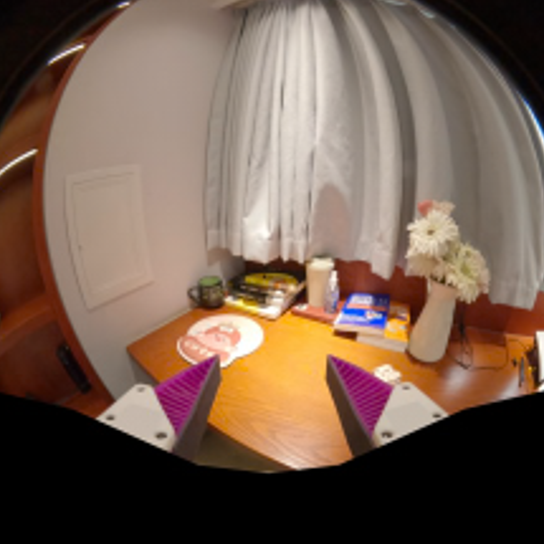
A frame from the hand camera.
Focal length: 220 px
how much further back is the spot at pixel <208, 110> compared to the wooden table seen at <289, 370>
(Unit: meters)
0.136 m
What distance is the flower vase seen at <436, 315> from the camera at? (Unit: meters)
0.417 m
Tell me if the round plate seen at <221, 340> is beyond 1 m from the camera.
No
In this picture, how far from the camera is the spot at pixel <342, 234>? (Unit: meters)
0.630 m
How far from the spot at pixel <292, 165> is the spot at pixel <342, 234>? (Unit: meters)
0.247 m
I'd like the distance from the camera to the spot at pixel <292, 165>. (Unit: meters)
0.547 m
Range to the spot at pixel <193, 178>? (Unit: meters)
0.659 m
